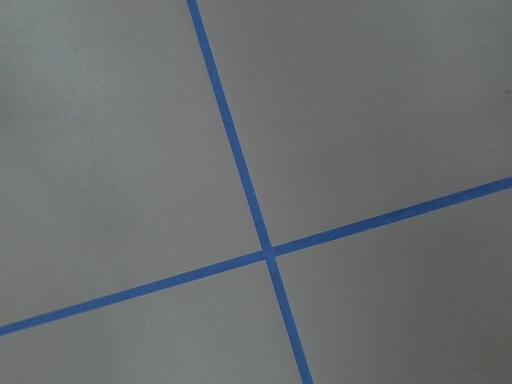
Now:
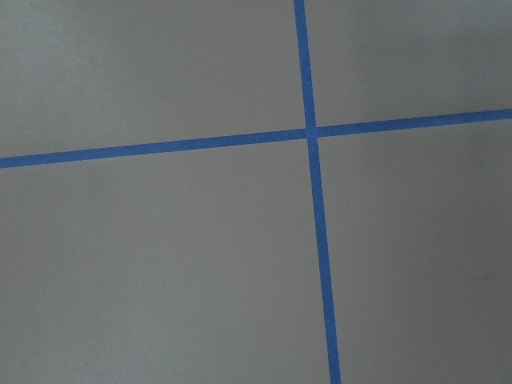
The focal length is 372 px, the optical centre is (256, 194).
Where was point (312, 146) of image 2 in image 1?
[271, 265]
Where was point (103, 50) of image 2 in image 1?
[76, 215]
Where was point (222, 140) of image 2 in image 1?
[190, 275]
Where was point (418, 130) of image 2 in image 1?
[369, 231]
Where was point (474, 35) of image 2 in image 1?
[405, 128]
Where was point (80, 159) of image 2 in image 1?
[75, 313]
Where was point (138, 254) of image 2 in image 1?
out of view
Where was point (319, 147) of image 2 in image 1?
[278, 266]
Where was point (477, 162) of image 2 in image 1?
[436, 252]
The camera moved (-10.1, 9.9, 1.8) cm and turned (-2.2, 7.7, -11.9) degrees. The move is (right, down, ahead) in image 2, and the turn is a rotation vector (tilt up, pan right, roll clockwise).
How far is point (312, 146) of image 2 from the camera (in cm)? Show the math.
Match in image 1: (271, 265)
Lens distortion: small
Corrected for the turn = (271, 265) rotated by (2.2, -7.7, 11.9) degrees = (208, 247)
Parallax in x = 208 - 312 = -104 px
Pixels from centre = 208 - 256 = -48 px
Depth = (focal length * move right - pixels from centre * move ahead) / parallax = (372 * (-10.1) - (-48) * 1.8) / (-104) = (-3757.2 - (-86.4)) / (-104) = -3670.8 / (-104) = 35.3 cm
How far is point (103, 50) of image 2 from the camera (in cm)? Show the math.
Match in image 1: (76, 215)
Lens distortion: small
Corrected for the turn = (76, 215) rotated by (2.2, -7.7, 11.9) degrees = (11, 156)
Parallax in y = 156 - 50 = 106 px
Pixels from centre = 156 - 194 = -38 px
Depth = (focal length * move down - pixels from centre * move ahead) / parallax = (372 * 9.9 - (-38) * 1.8) / 106 = (3682.8 - (-68.4)) / 106 = 3751.2 / 106 = 35.4 cm
